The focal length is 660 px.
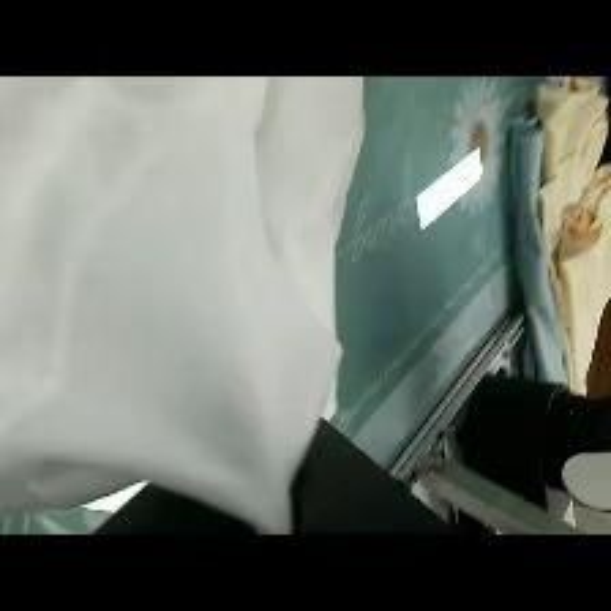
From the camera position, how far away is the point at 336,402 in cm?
46.6

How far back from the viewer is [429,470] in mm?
538

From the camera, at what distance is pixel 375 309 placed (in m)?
0.490

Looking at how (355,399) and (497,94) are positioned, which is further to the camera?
(497,94)

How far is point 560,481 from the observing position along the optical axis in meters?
0.551

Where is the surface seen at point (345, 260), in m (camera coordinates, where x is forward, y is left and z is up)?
(0.452, -0.042, 0.038)

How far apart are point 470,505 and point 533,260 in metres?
0.297

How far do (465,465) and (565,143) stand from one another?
351 millimetres

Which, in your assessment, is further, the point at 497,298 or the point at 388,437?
the point at 497,298

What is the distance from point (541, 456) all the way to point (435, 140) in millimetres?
279

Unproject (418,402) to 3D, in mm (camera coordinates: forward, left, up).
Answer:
(560, -115, -74)

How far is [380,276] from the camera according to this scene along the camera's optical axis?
491 mm

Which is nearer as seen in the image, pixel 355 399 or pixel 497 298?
pixel 355 399

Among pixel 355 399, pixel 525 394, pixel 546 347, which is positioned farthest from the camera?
pixel 546 347

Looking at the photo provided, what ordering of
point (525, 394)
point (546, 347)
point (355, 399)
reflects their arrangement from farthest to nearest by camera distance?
point (546, 347)
point (525, 394)
point (355, 399)

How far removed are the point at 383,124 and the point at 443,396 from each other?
10.09 inches

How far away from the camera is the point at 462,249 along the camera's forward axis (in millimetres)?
595

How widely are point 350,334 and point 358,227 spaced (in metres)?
0.076

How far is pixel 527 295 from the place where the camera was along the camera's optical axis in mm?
701

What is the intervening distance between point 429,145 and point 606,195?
1.163ft

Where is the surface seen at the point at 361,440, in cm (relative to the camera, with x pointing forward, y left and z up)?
(49.5, -5.8, -9.4)

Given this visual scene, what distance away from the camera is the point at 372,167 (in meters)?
0.465

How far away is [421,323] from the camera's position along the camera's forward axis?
54.9 cm
